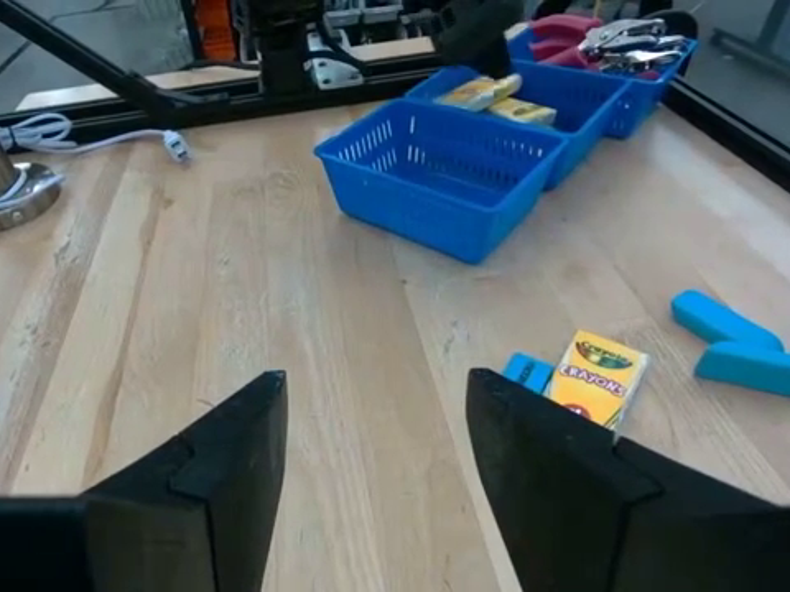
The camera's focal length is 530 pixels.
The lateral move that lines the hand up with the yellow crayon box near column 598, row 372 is 5 in to the right.
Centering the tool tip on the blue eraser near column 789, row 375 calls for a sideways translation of 9 in to the right.
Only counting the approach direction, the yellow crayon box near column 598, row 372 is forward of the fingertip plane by 6 in.
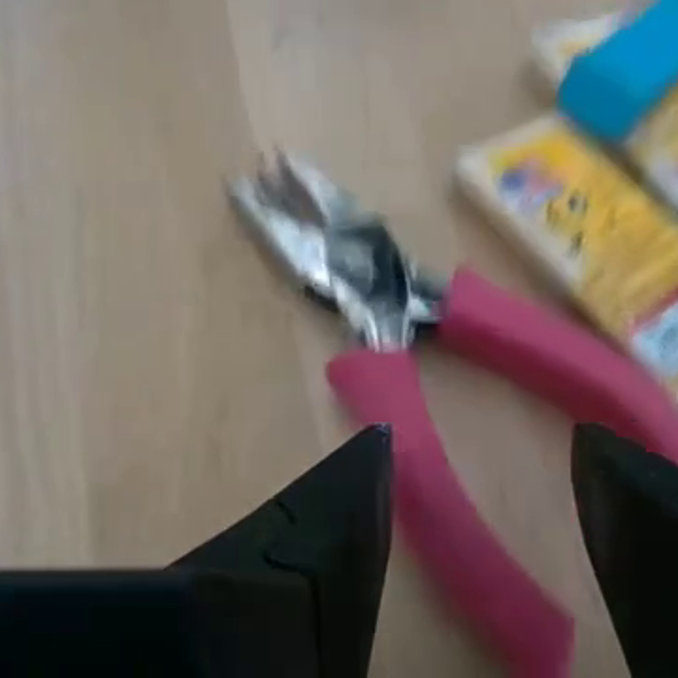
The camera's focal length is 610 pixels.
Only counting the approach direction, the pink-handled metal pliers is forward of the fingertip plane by 2 in.
